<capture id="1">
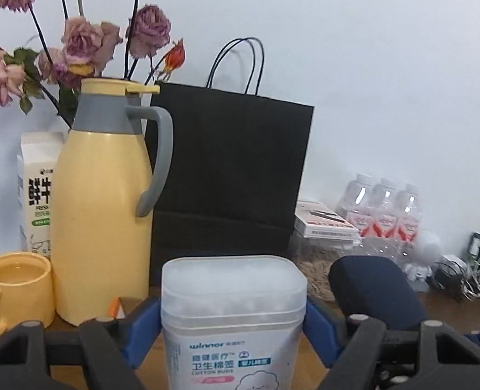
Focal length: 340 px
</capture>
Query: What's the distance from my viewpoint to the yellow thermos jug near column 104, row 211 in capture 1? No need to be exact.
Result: I'd say 37 cm.
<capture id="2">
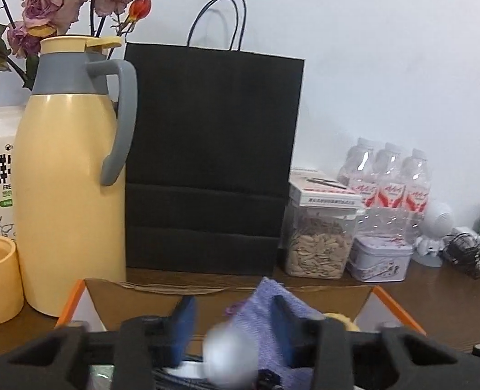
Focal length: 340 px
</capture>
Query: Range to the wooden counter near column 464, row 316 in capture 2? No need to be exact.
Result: It's roughly 44 cm from the lens.
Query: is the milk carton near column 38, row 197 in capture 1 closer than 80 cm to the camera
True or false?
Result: True
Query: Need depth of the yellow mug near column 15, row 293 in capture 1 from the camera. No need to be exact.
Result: Depth: 33 cm.
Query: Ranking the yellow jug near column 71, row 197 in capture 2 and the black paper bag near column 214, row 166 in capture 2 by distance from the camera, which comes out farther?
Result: My answer is the black paper bag.
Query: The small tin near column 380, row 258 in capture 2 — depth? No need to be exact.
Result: I'd estimate 52 cm.
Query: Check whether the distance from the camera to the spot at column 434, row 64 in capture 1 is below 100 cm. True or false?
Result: True
